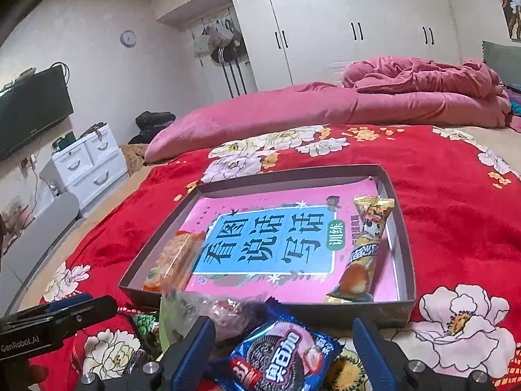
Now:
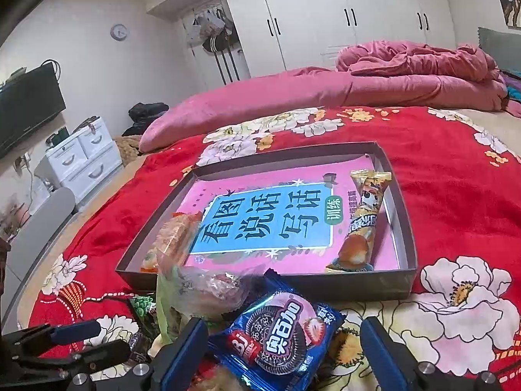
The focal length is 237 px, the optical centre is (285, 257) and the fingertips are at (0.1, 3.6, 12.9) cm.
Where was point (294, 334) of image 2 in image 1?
[292, 363]
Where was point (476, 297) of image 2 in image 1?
[472, 327]
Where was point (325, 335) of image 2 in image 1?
[322, 364]
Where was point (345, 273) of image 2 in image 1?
[345, 302]
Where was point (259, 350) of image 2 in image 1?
[259, 378]
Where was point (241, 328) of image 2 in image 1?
[241, 356]
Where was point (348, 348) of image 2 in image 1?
[345, 375]
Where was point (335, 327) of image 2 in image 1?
[333, 356]
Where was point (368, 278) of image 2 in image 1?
[367, 308]
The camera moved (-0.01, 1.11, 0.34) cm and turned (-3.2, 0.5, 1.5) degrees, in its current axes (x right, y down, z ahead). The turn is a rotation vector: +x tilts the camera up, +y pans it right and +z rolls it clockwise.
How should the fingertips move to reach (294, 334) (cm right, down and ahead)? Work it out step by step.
In image 1: (292, 363)
Lens distortion: too large to triangulate
Depth by eye ≈ 13.0 cm
Right of the camera ≈ 0.5 cm
Down from the camera ≈ 4.4 cm
From the fingertips = (right, down, depth) - fingertips = (0.5, 4.4, 13.0) - (0.1, 3.6, 12.9) = (0.4, 0.8, 0.1) cm
If I closed now, would that point be between the fingertips? yes
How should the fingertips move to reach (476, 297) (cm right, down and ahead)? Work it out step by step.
In image 1: (472, 327)
Lens distortion: too large to triangulate
Depth by eye ≈ 12.7 cm
Right of the camera ≈ 13.6 cm
Down from the camera ≈ 2.9 cm
From the fingertips = (right, down, depth) - fingertips = (13.6, 2.9, 12.7) - (0.1, 3.6, 12.9) = (13.5, -0.7, -0.2) cm
If I closed now, would that point be between the fingertips? no
